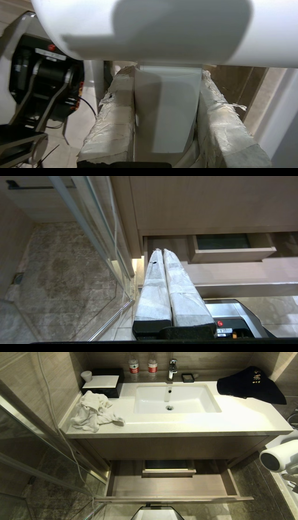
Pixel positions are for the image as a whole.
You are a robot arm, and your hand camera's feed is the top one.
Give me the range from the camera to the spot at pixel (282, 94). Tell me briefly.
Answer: The spot at pixel (282, 94) sits about 48.0 centimetres away.
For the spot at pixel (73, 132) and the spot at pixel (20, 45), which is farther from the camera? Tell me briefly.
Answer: My answer is the spot at pixel (73, 132).
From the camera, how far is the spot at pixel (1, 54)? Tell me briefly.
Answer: Roughly 76.3 centimetres from the viewpoint.
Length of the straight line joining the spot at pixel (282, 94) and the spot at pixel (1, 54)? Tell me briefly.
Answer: That's roughly 101.4 centimetres.
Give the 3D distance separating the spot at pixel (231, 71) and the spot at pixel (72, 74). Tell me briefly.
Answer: Estimated: 65.5 centimetres.
